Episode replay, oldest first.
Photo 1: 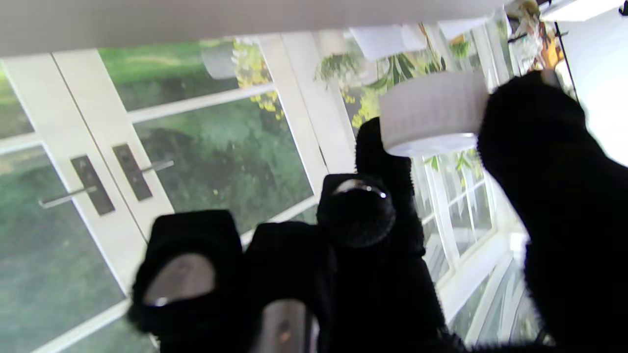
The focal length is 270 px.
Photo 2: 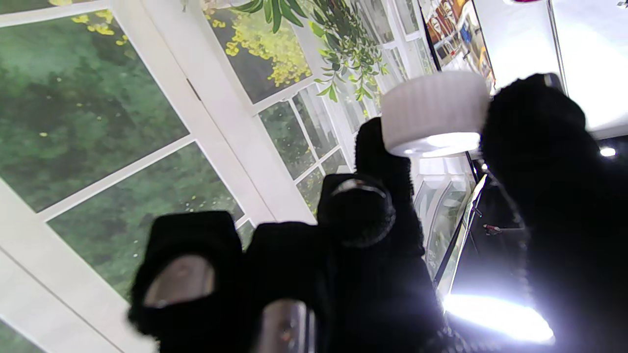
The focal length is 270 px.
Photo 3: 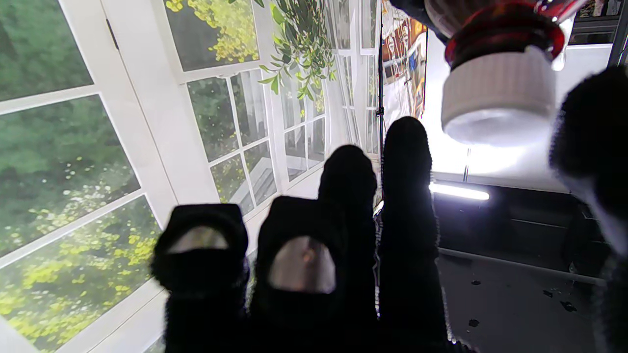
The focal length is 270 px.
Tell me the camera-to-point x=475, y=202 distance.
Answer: About 132.9 inches
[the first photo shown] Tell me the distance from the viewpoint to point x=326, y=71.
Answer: About 19.7 inches
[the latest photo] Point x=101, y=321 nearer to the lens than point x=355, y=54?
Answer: Yes
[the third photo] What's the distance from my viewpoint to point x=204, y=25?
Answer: About 18.7 inches
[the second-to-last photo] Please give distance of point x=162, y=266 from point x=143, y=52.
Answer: About 17.5 inches
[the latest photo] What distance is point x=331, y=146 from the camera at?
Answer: About 41.7 inches
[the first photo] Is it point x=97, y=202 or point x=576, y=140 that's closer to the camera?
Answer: Point x=576, y=140
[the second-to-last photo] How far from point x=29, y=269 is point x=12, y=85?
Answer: About 8.4 inches
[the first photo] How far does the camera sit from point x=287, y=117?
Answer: About 17.9 inches
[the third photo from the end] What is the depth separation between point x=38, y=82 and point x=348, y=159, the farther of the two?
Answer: About 9.4 inches
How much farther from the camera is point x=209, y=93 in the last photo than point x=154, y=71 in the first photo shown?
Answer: 6.7 inches
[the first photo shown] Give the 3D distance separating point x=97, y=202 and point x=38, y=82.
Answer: About 5.6 inches
